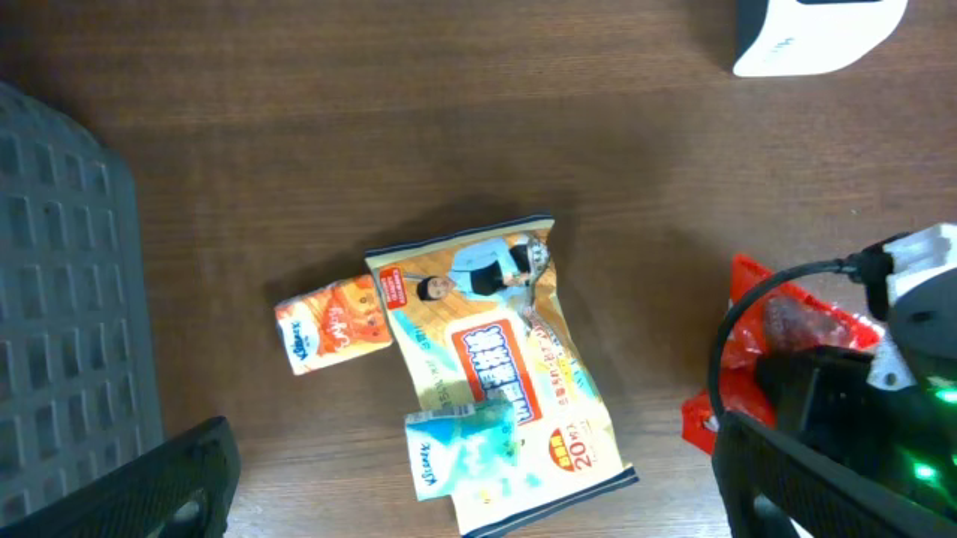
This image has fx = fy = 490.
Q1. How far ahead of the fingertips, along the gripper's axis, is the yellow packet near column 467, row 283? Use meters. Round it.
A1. 0.22 meters

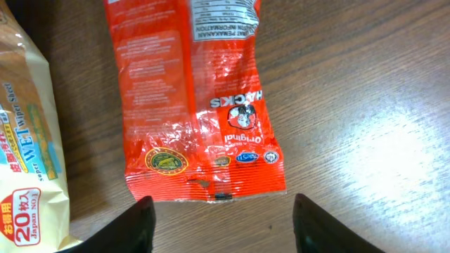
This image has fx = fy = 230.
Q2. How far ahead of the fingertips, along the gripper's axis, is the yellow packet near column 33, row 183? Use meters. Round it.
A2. 0.05 meters

